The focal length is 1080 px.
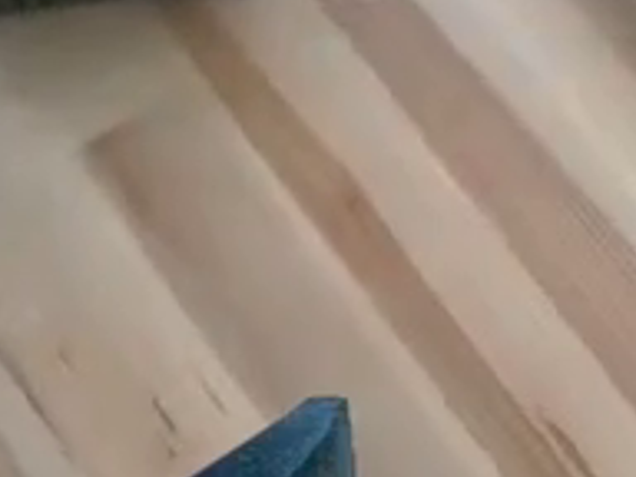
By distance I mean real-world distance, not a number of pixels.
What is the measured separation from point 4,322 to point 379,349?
10.0cm

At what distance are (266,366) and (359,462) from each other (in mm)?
37

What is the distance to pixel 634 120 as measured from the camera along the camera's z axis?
337 millimetres

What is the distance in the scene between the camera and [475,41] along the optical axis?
34.4 cm

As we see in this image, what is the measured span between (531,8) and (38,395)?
0.626 feet

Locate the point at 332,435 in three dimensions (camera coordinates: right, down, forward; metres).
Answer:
(0.002, 0.018, 0.099)

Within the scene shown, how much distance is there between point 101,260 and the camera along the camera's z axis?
31.5 cm

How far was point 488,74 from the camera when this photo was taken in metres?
0.340

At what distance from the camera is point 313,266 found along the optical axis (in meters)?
0.317

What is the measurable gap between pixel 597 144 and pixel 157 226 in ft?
0.448

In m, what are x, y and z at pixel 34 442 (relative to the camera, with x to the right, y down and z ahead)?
(-0.071, 0.053, 0.297)

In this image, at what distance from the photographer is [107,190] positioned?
32.2 centimetres

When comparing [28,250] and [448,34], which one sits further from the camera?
[448,34]

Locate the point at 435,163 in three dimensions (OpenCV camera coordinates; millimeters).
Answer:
(37, -23, 329)

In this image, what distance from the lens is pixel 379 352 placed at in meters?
0.309

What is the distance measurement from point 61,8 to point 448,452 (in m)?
0.174

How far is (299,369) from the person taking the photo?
0.306 metres

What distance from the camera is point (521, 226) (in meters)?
0.323

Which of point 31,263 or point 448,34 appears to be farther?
point 448,34

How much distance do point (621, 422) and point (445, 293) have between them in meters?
0.064
